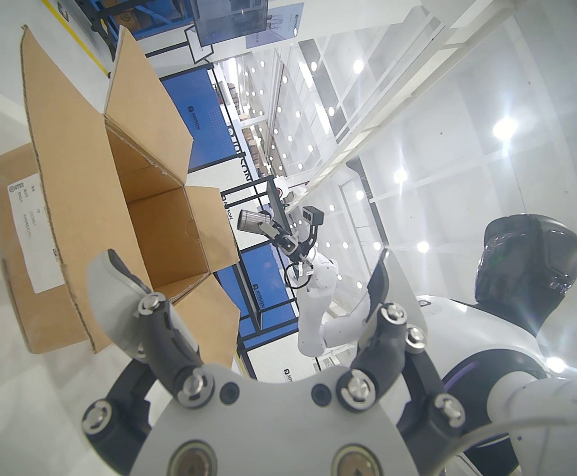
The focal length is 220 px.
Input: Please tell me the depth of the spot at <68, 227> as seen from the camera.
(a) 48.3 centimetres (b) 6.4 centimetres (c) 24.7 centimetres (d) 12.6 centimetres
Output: (d)
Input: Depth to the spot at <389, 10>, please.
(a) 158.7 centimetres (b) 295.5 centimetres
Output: (b)
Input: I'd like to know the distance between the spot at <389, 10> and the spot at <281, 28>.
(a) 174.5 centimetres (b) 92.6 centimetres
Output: (a)
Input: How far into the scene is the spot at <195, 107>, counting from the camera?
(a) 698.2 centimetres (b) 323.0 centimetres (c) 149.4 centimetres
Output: (b)
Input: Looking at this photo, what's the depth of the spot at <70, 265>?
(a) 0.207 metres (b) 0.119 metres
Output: (b)
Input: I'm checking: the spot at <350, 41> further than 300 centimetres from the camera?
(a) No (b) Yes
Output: (b)
